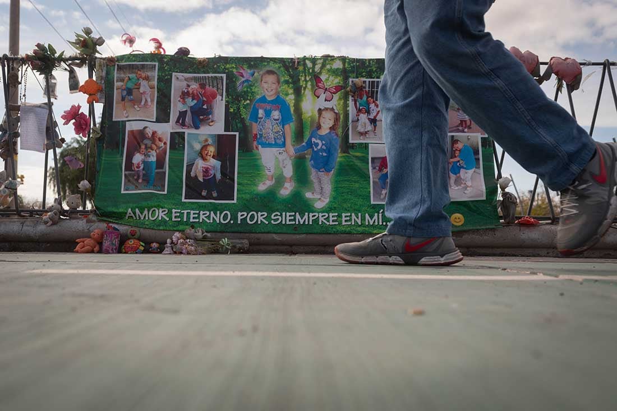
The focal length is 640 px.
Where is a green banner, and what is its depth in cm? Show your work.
Position in the image: (265, 146)
Edge pixels: (104, 134), (493, 167)
Size in the image = √((493 - 104)² + (167 - 134)²) = 390 px
True size ≈ 179.8 cm
Depth = focal length × true size / size in the image = 640 × 179.8 / 390 = 295.1 cm
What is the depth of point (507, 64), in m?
1.531
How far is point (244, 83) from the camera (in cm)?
297.2
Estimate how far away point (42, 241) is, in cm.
294.7
